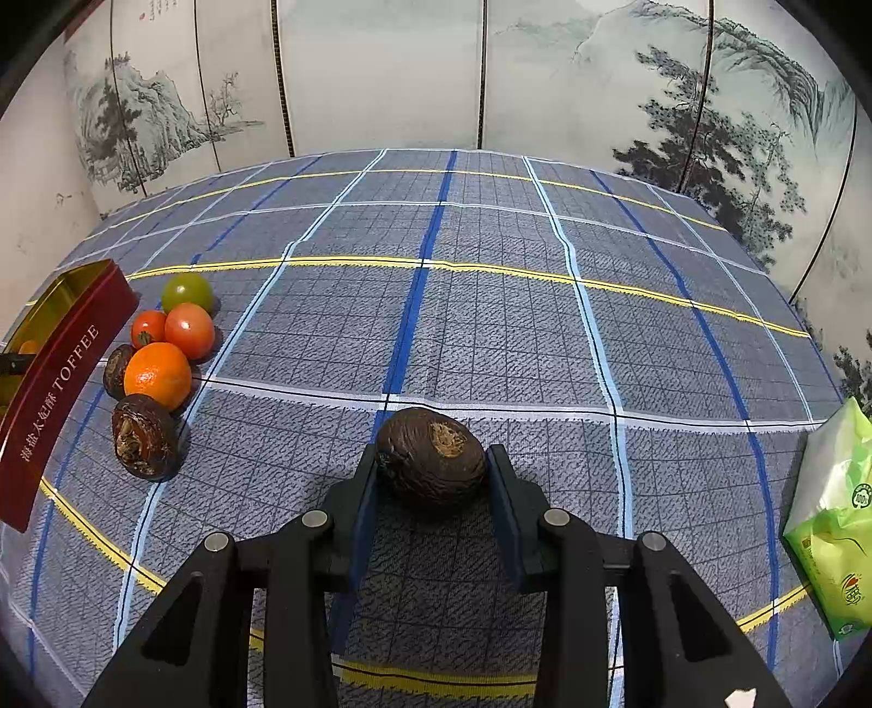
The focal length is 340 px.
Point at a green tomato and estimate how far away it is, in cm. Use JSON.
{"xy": [186, 291], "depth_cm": 16.1}
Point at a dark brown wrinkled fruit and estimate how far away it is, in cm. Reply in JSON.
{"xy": [431, 458], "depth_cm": 10.0}
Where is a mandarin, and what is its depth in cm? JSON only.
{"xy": [157, 376], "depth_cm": 12.2}
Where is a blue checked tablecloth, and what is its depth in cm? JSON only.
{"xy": [491, 327], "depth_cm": 17.5}
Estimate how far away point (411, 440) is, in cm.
10.3
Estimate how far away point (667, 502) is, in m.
0.110
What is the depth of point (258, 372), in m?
0.157
